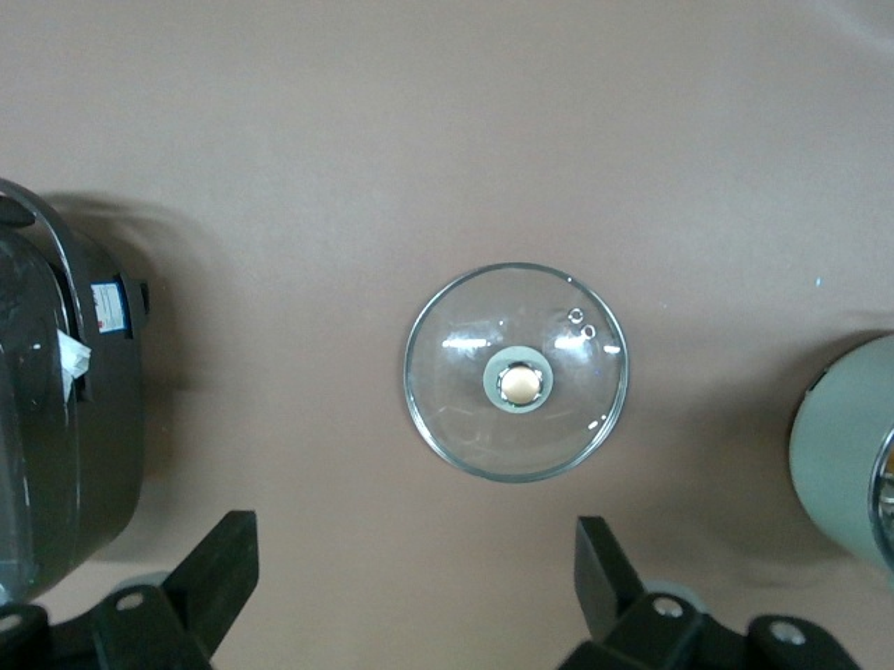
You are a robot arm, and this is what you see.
Query: Check whether the lid @ (517, 369) sits less than 210 mm away from the jaw tips. Answer in JSON.
Result: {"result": false}
